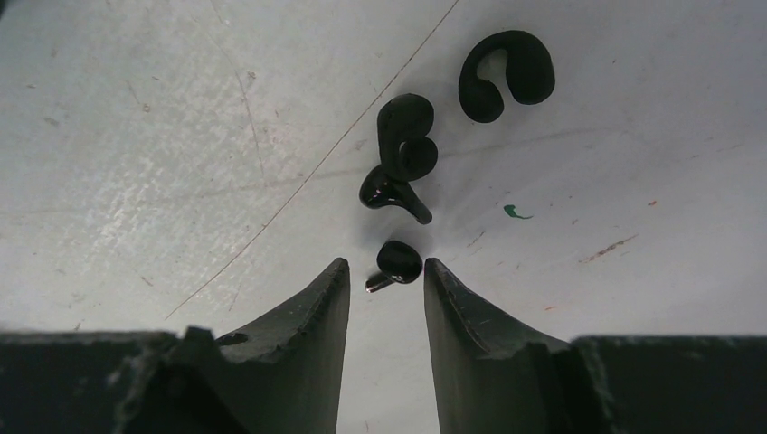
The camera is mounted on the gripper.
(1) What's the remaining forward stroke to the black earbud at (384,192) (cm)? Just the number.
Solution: 0.7
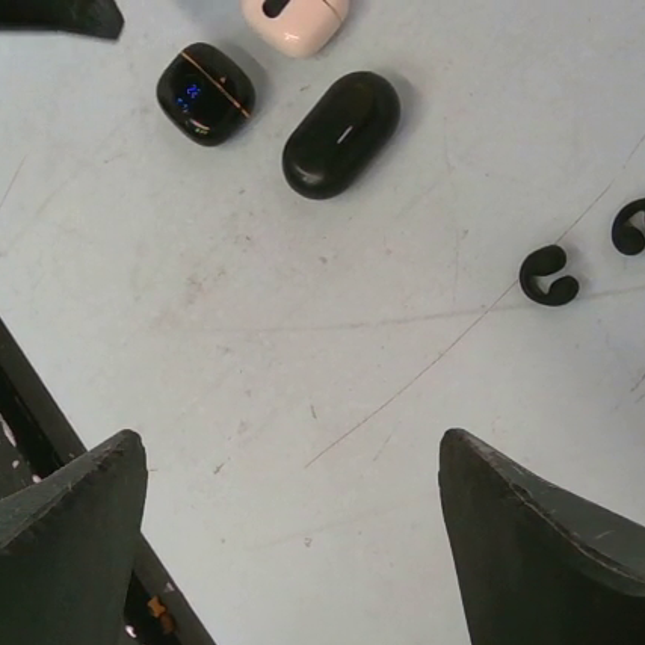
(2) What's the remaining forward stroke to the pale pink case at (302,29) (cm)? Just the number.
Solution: 25.1
